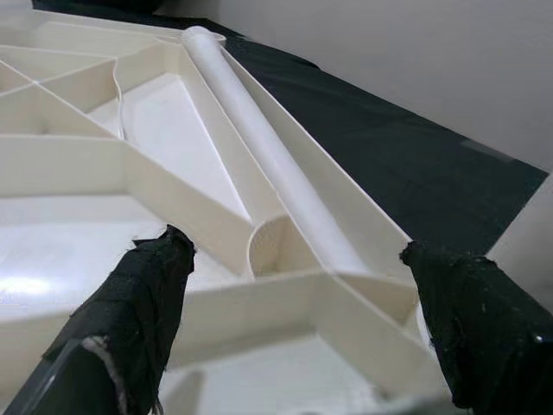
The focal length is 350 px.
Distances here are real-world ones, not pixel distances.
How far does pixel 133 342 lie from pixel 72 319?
11 mm

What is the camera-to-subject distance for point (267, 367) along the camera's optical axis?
136 mm

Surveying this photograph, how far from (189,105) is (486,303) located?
29.4 centimetres

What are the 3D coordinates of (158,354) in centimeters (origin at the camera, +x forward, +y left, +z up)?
(7.7, 2.7, -3.2)

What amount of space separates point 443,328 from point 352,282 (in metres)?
0.066

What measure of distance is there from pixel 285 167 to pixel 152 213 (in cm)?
7.9

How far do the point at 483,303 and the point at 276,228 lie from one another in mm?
110

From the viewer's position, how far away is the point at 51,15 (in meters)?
0.324

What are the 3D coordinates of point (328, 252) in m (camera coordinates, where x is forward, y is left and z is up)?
(0.164, -0.022, -0.020)

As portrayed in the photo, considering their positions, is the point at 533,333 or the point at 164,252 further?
the point at 164,252

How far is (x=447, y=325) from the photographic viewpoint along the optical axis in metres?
0.082

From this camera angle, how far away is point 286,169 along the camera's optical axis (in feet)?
0.682

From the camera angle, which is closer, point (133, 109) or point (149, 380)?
point (149, 380)

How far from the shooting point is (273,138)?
9.08 inches

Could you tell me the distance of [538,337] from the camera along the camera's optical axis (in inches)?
2.38

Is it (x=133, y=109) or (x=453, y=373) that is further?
(x=133, y=109)

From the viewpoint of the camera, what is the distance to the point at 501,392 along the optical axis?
0.065m

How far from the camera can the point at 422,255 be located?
95 millimetres

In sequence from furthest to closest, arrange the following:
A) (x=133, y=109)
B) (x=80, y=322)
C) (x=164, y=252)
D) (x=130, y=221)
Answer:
(x=133, y=109)
(x=130, y=221)
(x=164, y=252)
(x=80, y=322)

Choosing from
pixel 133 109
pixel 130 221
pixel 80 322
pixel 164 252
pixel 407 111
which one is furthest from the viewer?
pixel 407 111

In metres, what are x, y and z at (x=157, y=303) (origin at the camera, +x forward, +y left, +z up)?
(0.077, 0.027, -0.021)

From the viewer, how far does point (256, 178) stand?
21.2cm
